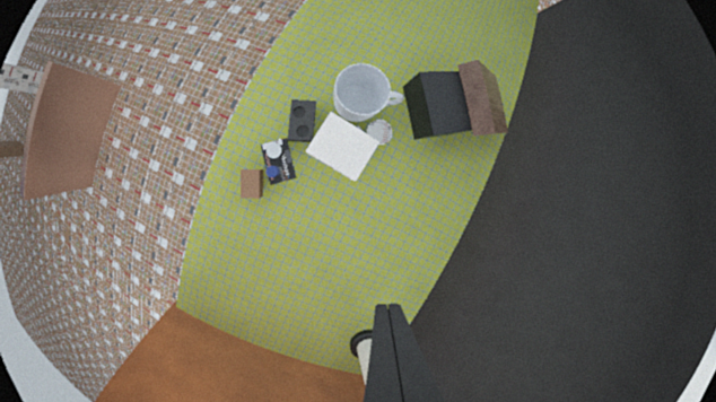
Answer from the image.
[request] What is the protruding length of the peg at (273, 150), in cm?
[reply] 4 cm.
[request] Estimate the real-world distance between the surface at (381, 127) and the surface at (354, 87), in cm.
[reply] 10 cm.
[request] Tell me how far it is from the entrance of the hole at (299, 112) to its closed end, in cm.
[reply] 1 cm.
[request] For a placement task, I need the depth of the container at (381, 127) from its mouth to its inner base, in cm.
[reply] 2 cm.
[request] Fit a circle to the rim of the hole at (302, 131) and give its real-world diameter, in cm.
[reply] 2 cm.
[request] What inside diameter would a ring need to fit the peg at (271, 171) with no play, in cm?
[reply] 2 cm.
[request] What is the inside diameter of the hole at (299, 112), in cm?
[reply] 2 cm.
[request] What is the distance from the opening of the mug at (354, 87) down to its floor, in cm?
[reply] 9 cm.
